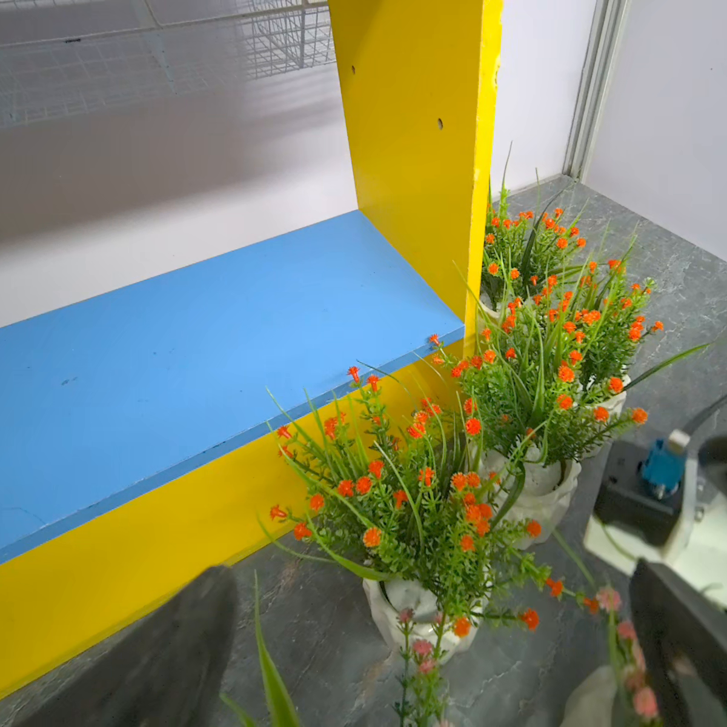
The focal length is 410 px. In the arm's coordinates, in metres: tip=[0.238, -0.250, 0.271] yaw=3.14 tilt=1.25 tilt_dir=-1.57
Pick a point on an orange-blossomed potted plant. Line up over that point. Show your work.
Orange-blossomed potted plant: at (407, 504)
Spot straight below the gripper: (428, 684)
Gap right in the image ≈ -0.011 m
Gap up in the image ≈ 0.072 m
Image right, in the arm's axes = (cos(yaw), sin(yaw)) = (cos(3.14), sin(3.14)) = (-1.000, 0.002)
Image up, in the arm's axes = (-sin(yaw), cos(yaw)) = (-0.002, -1.000)
Move = gap right · image right + gap up · image up = -0.011 · (-1.000, 0.002) + 0.072 · (-0.002, -1.000) = (0.011, -0.072) m
Goal = tip + move = (0.238, -0.250) + (0.011, -0.072) = (0.249, -0.322) m
Length of the move = √(0.011² + (-0.072)²) = 0.073 m
Lined up already (within 0.02 m)? 0.073 ≥ 0.02, so no
